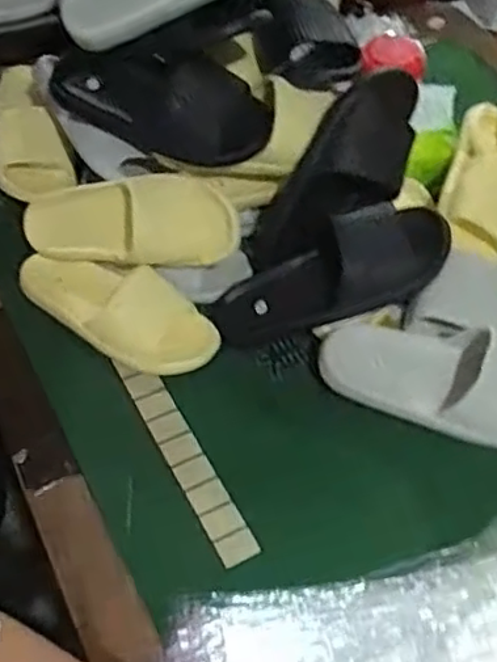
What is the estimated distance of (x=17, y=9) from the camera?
100.8 centimetres

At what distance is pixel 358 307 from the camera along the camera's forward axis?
85.3cm

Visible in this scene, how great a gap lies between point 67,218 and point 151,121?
0.15 m

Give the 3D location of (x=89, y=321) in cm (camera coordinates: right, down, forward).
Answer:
(-17.3, -1.0, 82.9)

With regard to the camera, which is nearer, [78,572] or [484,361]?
[78,572]

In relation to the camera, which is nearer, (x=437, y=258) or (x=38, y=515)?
(x=38, y=515)

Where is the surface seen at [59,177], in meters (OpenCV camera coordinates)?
(-0.235, -0.190, 0.952)

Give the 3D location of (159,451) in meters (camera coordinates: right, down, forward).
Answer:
(-0.093, 0.126, 0.793)

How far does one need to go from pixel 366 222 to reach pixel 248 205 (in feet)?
0.53

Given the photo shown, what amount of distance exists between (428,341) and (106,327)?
13.77 inches

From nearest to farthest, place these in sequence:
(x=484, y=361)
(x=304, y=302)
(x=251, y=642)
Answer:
(x=251, y=642) → (x=484, y=361) → (x=304, y=302)

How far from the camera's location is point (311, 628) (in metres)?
0.68

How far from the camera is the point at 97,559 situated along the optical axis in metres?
0.70

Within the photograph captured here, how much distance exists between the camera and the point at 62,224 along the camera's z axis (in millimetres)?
883

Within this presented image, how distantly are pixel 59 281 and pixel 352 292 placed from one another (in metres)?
0.33

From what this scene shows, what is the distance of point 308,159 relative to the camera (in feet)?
2.92

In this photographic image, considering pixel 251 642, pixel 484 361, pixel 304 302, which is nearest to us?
pixel 251 642

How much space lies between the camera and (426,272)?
845 millimetres

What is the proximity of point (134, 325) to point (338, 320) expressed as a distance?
0.23m

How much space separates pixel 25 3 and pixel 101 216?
35.2 centimetres

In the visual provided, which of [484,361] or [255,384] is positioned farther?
[255,384]

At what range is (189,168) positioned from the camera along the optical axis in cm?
89.2

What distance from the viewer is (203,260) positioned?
87.9 cm
